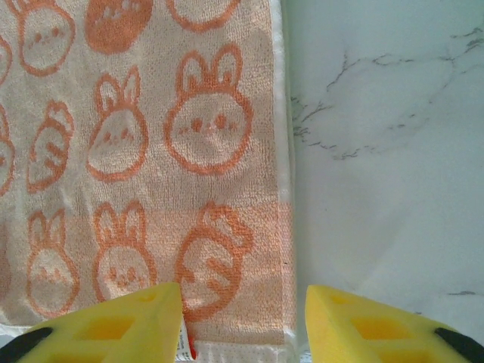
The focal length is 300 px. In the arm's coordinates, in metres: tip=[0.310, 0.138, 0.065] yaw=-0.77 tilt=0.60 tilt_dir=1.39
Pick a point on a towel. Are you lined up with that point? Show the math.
Towel: at (147, 154)
Spot straight below the gripper: (283, 265)
Offset right in the image ≈ -0.080 m
Offset up in the image ≈ 0.056 m
Image right, in the arm's axes = (cos(yaw), sin(yaw)) = (cos(-0.77), sin(-0.77)) = (0.718, -0.696)
Image up, in the arm's axes = (-sin(yaw), cos(yaw)) = (0.696, 0.718)
Move = offset right × image right + offset up × image up = -0.080 × (0.718, -0.696) + 0.056 × (0.696, 0.718) = (-0.018, 0.096) m
Target = tip + move = (0.310, 0.138) + (-0.018, 0.096) = (0.292, 0.234) m
Length of the move = √((-0.018)² + 0.096²) = 0.098 m
Lined up (within 0.02 m)? 0.098 ≥ 0.02, so no
